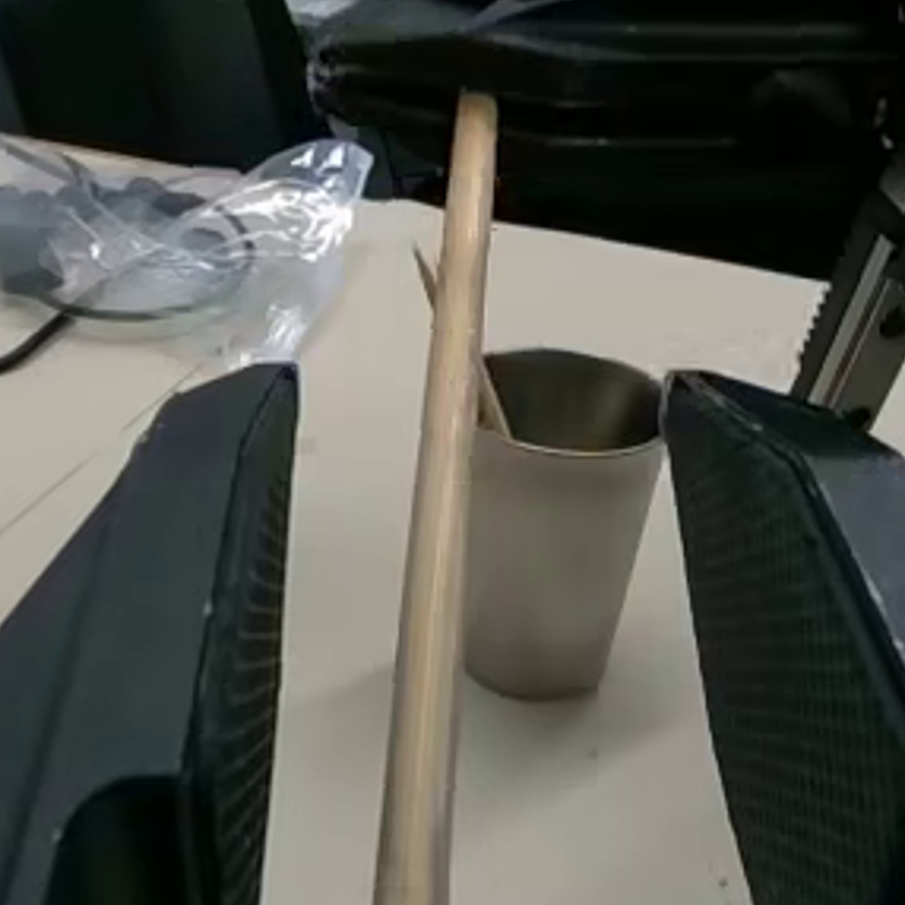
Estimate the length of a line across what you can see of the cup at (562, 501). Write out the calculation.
Actual size ≈ 9.6 cm
Edge pixels: (544, 698), (577, 352)
Size in the image = √((577 − 544)² + (698 − 352)²) = 348 px
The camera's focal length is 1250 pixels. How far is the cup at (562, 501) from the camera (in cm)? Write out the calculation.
Depth = focal length × actual size / size in the image = 1250 × 9.6 / 348 = 34.5 cm
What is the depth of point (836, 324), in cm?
16.6
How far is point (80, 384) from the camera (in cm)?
49.1
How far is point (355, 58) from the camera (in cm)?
13.6
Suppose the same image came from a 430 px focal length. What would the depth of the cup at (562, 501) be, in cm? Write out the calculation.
Depth = focal length × actual size / size in the image = 430 × 9.6 / 348 = 11.9 cm
